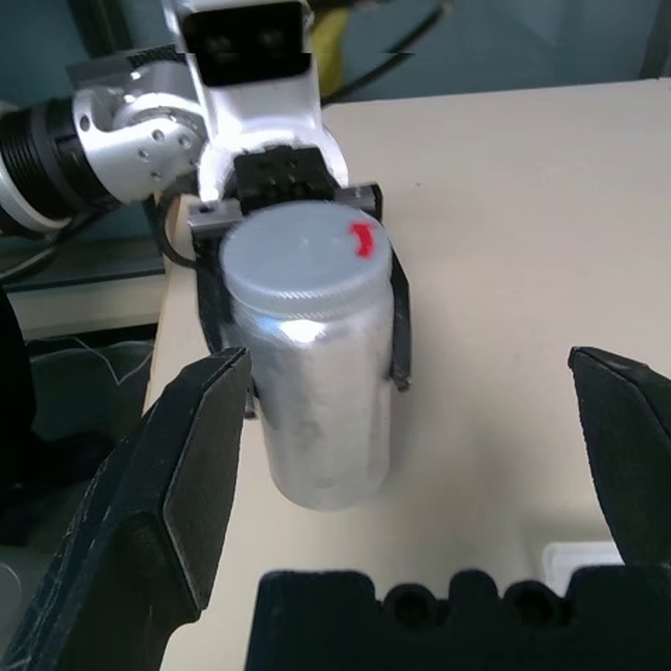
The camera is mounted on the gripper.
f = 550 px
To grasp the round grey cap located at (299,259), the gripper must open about 0.05 meters.
